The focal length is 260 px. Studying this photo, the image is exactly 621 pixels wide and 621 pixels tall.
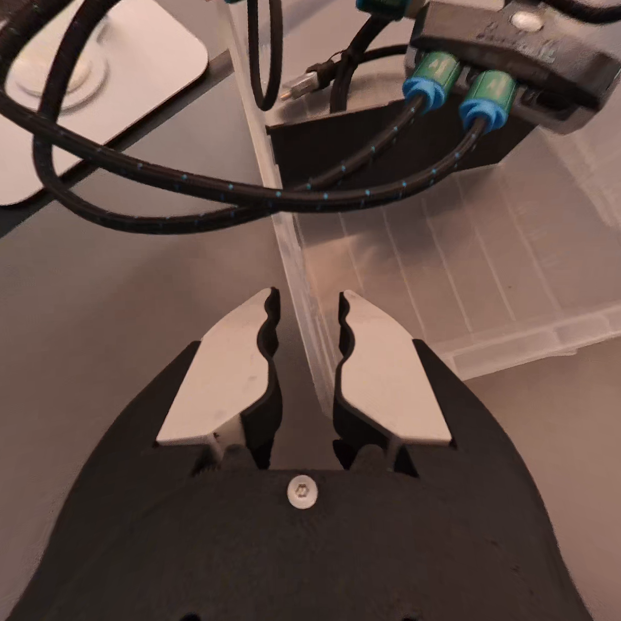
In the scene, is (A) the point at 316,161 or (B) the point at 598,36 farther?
(B) the point at 598,36

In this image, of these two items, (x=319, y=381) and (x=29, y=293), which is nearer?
(x=319, y=381)

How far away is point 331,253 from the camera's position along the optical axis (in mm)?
206

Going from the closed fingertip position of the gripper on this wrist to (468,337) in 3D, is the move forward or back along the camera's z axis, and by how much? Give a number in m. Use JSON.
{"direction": "forward", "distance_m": 0.051}

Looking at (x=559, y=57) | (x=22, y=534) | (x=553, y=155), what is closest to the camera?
(x=559, y=57)

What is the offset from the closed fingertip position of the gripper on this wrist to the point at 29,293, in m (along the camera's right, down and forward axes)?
(-0.208, -0.004, 0.050)

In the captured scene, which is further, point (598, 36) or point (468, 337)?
point (598, 36)

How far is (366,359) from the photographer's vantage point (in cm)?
8.5

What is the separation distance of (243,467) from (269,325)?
0.178ft

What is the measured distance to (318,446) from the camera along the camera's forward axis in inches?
6.98

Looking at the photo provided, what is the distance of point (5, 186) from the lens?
0.675 feet

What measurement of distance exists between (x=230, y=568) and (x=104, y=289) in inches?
8.55

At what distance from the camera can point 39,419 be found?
0.578ft

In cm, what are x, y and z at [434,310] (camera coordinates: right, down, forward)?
(9.4, 0.0, 19.8)

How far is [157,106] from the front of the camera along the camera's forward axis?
0.753 ft

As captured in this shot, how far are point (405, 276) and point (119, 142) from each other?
26.5cm

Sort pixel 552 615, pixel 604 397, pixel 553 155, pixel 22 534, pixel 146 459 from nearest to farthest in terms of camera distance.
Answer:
pixel 552 615 < pixel 146 459 < pixel 22 534 < pixel 604 397 < pixel 553 155

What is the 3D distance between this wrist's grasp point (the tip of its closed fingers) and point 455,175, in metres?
0.18

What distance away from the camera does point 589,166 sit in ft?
0.73

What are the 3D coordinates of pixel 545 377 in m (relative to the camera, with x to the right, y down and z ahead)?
(0.171, 0.049, 0.190)

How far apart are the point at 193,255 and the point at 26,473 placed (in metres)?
0.18

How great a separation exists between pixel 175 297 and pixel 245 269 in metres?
0.06

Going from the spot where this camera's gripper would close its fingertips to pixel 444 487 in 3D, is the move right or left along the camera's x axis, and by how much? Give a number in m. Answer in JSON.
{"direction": "right", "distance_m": 0.028}

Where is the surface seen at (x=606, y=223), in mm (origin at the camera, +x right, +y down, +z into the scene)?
(244, -71, 214)

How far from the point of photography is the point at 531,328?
7.71 inches

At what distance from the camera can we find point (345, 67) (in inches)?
8.20

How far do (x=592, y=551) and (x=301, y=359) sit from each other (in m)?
0.22
